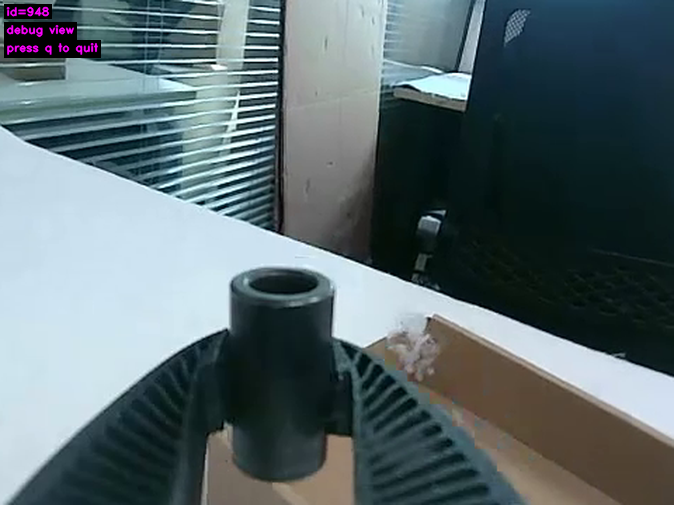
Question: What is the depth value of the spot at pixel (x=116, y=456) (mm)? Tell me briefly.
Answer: Somewhere near 91 mm.

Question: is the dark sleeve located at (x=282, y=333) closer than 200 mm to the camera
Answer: Yes

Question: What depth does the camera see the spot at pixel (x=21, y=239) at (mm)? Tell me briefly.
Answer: About 438 mm.

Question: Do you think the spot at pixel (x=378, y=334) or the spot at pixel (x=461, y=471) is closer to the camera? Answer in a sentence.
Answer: It's the spot at pixel (x=461, y=471).

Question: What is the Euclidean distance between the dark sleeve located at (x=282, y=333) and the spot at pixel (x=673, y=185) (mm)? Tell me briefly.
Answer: Straight line: 547 mm.

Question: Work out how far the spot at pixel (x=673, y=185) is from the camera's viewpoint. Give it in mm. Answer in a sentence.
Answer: It's about 562 mm away.

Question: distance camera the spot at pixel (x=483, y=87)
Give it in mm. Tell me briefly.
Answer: 615 mm.

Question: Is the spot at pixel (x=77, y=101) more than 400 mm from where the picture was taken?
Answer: Yes

